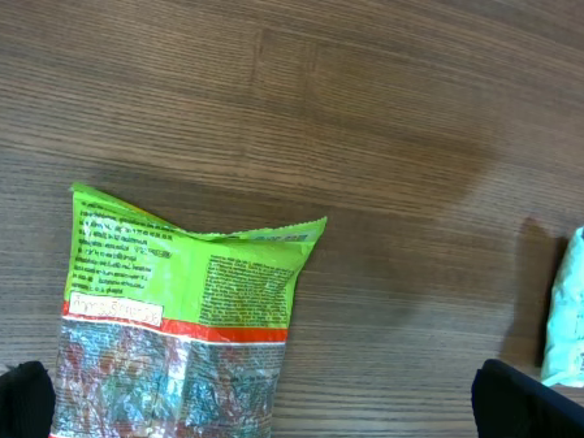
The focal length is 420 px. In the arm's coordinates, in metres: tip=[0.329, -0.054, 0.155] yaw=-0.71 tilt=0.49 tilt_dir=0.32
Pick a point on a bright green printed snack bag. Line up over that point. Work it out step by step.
Bright green printed snack bag: pixel (178, 294)
Where the gripper would land: (194, 287)
Offset right in the image ~ -0.009 m
Offset up in the image ~ -0.004 m
Image right, in the arm's axes = (cos(yaw), sin(yaw)) = (cos(-0.71), sin(-0.71)) = (0.758, -0.652)
Image up, in the arm's axes = (-sin(yaw), cos(yaw)) = (0.652, 0.758)
Move = offset right * image right + offset up * image up = -0.009 * (0.758, -0.652) + (-0.004) * (0.652, 0.758) = (-0.009, 0.003) m
New position = tip + move = (0.329, -0.054) + (-0.009, 0.003) = (0.320, -0.051) m
Distance to move = sqrt((-0.009)**2 + 0.003**2) = 0.009 m
Lined up before the move (within 0.02 m)? 0.009 < 0.02, so yes
